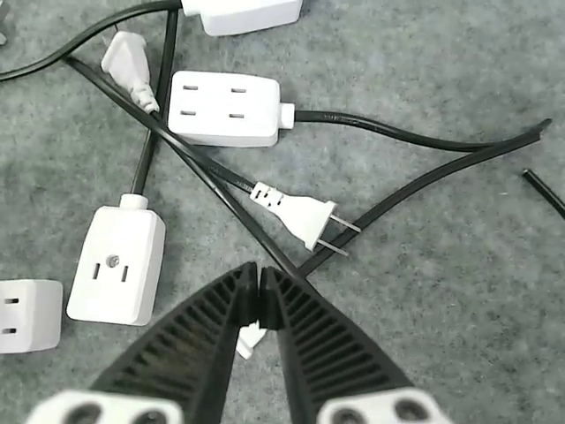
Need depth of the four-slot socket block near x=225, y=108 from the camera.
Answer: 18.1 centimeters
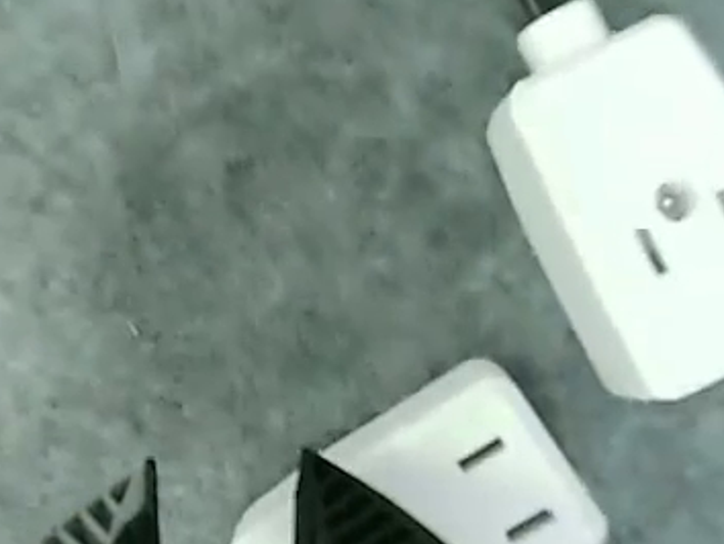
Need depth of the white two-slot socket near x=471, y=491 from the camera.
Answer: 13.0 centimeters
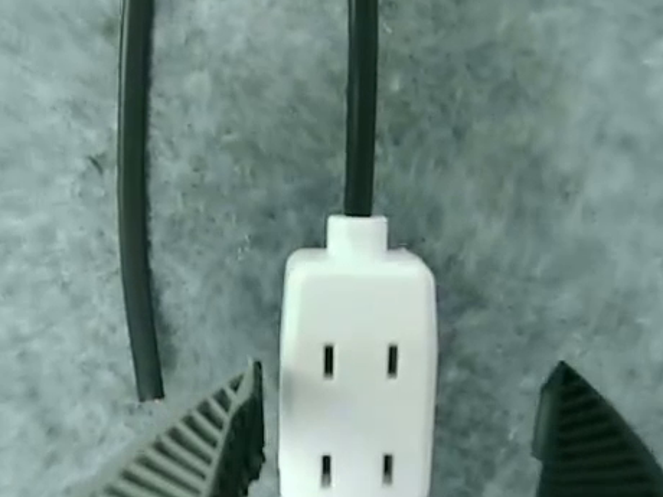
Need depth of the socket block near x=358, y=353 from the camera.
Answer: 12.0 centimeters
